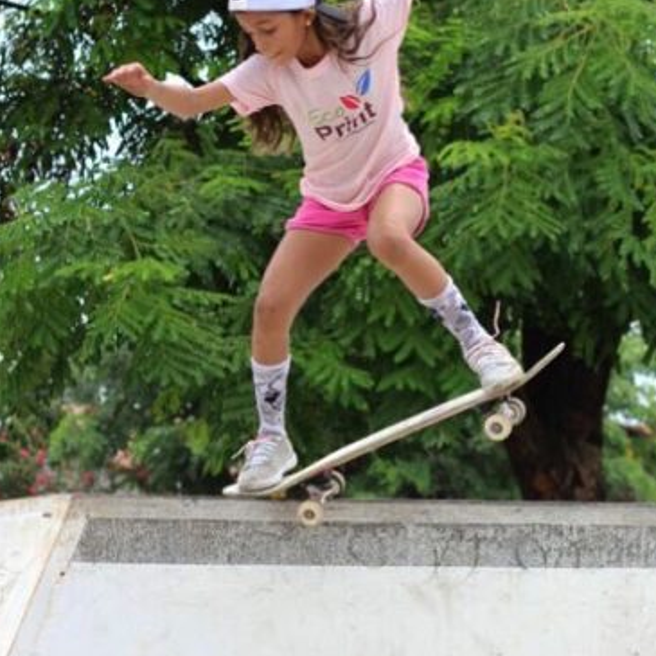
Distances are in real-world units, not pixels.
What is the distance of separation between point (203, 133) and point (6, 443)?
27024 mm

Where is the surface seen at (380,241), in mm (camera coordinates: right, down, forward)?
(169, -280, 7750)

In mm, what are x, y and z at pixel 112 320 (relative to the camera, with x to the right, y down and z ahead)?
(-1280, -42, 14205)

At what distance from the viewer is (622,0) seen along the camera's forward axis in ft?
46.9

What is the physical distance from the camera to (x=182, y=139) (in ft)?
52.9

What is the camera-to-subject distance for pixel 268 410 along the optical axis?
8278 millimetres

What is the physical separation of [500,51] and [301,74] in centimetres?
709

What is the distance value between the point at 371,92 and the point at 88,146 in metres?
9.56

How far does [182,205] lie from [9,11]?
3.34 m

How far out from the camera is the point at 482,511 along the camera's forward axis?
8.23 meters

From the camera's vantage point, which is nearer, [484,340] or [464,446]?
[484,340]

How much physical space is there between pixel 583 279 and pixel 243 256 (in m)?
2.17

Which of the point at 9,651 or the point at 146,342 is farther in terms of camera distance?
the point at 146,342

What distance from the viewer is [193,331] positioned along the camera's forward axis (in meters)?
14.3

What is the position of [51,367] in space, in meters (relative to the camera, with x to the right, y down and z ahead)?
(-1.79, 0.26, 15.50)

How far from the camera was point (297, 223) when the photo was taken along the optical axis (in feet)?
26.1

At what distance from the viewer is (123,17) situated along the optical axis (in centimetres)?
1574

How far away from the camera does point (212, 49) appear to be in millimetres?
16524

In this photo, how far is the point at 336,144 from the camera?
25.3ft

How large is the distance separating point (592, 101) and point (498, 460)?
22104 mm

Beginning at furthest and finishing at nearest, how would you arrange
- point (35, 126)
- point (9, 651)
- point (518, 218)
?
point (35, 126), point (518, 218), point (9, 651)

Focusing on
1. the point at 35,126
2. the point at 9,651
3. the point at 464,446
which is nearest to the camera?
the point at 9,651

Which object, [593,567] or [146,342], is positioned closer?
[593,567]
